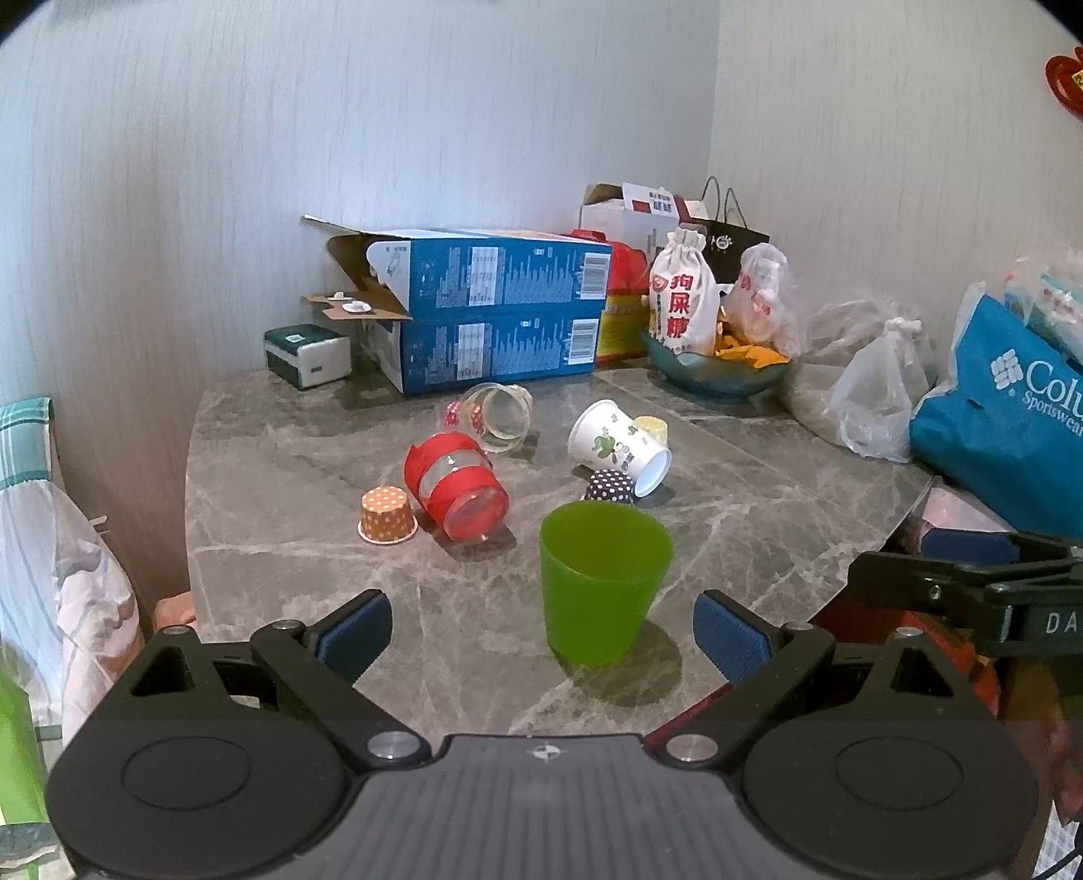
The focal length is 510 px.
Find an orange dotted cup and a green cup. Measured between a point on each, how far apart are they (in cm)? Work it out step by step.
Orange dotted cup: pixel (389, 520), depth: about 37.9 cm
Green cup: pixel (607, 557), depth: about 30.6 cm
Gap in the image plane: about 15.9 cm
Depth gap = 37.9 - 30.6 = 7.3 cm
Total distance = sqrt(gap in the image plane^2 + depth gap^2) = sqrt(15.9^2 + 7.3^2) = 17.5 cm
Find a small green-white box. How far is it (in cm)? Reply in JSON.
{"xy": [310, 355], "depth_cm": 63.6}
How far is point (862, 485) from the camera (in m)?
0.537
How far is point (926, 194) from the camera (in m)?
0.650
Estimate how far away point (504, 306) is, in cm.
65.0
